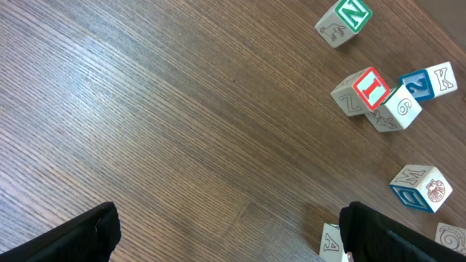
Determine where the brown drawing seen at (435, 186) lies with respect to the gripper's fingertips, reporting x, y, z in centimeters with camera axes x forward, y right, z up.
(11.3, 18.2, -1.5)

